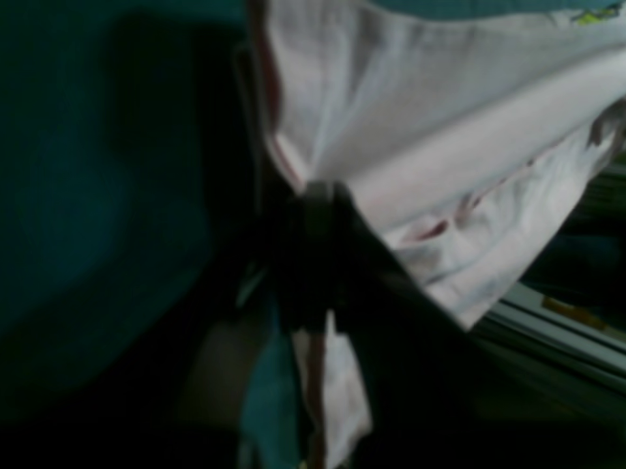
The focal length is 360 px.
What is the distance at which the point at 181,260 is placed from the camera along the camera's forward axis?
102 millimetres

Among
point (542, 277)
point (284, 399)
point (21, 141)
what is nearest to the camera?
point (21, 141)

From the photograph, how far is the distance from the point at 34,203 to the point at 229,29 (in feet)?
0.198

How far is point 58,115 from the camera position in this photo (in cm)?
7.2

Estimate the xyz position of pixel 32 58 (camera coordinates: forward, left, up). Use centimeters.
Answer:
(6.7, 5.3, 3.3)

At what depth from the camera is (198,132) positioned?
93 mm

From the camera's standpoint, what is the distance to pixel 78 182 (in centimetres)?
7.9

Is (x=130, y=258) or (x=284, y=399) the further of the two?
(x=284, y=399)

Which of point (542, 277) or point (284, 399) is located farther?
point (542, 277)

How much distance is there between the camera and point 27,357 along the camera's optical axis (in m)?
0.084

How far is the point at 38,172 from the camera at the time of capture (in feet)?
0.241

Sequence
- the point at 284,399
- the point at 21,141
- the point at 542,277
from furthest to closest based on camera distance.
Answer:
the point at 542,277 > the point at 284,399 > the point at 21,141

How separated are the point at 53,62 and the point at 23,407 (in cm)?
8.2

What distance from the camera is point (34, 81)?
68 millimetres

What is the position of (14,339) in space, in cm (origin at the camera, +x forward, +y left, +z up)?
(8.1, 6.9, -2.4)

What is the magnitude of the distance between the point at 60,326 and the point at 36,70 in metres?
0.058

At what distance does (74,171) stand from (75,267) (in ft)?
0.076

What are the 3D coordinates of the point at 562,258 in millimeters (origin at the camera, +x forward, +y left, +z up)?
(974, -692, -66)

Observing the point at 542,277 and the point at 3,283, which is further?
the point at 542,277

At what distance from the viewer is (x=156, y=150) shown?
0.087 meters

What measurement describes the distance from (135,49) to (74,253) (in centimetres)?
4.8

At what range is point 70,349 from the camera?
0.295 feet

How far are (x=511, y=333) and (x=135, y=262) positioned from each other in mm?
403
